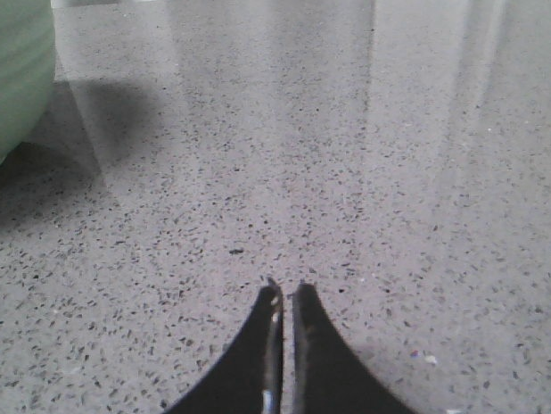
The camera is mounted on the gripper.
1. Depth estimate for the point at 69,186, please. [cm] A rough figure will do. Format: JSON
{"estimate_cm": 24}
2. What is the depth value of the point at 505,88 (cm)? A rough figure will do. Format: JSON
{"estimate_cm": 30}
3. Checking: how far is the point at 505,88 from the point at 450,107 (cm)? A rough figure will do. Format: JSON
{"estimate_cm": 5}
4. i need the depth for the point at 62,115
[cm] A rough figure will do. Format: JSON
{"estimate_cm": 31}
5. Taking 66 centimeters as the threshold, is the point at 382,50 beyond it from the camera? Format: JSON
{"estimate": false}
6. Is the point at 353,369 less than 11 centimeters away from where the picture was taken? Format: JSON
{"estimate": true}
